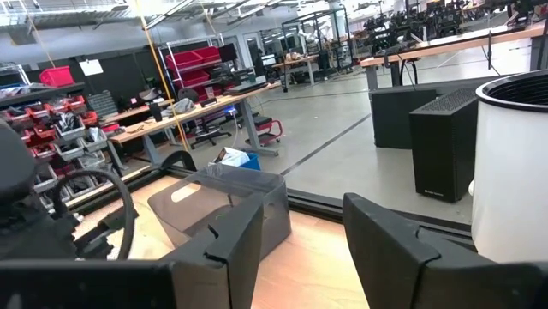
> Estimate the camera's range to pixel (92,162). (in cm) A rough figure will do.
Estimated at 208 cm.
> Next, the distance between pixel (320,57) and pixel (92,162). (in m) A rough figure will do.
I get 4.49 m.
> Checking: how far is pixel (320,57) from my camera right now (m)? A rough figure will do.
Roughly 5.41 m.
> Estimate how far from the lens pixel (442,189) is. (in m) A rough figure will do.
Its depth is about 1.65 m.
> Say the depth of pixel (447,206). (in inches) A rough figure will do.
Maybe 64 in.
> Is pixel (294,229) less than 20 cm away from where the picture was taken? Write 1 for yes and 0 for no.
0
